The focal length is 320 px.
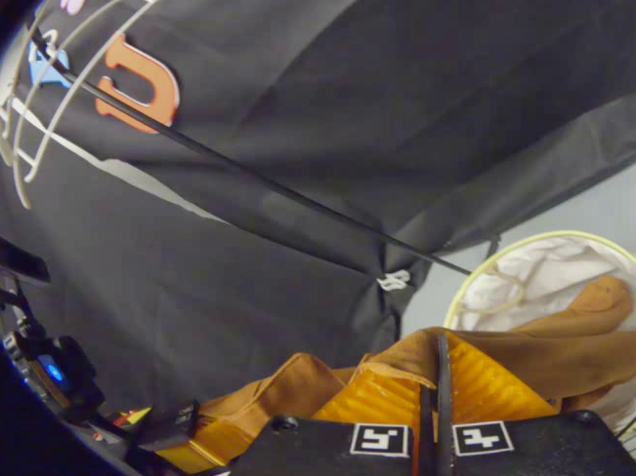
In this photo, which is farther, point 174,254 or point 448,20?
point 174,254

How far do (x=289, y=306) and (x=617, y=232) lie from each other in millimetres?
1000

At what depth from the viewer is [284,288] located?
0.951m

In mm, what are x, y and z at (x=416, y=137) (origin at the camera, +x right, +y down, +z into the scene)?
(211, -259, 641)

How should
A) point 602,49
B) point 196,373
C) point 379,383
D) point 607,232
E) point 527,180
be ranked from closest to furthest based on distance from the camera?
point 379,383
point 602,49
point 607,232
point 527,180
point 196,373

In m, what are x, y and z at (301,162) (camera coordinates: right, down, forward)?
(-0.044, -0.191, 0.697)

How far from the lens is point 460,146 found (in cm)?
66.3

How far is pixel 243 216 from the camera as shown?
0.863m

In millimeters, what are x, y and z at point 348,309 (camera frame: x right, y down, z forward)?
(96, 287, 1083)

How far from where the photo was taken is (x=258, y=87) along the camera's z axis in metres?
0.570

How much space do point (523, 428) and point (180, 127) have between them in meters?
0.826

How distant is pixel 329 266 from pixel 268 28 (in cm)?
72.1

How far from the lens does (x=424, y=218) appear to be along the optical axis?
3.071 ft

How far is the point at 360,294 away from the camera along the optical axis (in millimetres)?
1043

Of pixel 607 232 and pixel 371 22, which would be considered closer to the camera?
pixel 371 22

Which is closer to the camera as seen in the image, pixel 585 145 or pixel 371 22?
pixel 371 22

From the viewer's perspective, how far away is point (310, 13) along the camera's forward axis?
0.416 meters

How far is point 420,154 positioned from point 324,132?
24.0 cm

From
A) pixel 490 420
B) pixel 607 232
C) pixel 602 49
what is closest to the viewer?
pixel 490 420

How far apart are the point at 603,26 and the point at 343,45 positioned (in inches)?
20.90

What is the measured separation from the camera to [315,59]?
1.644ft

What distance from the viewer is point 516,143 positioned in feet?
2.104

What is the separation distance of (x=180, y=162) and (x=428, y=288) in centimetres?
91.9
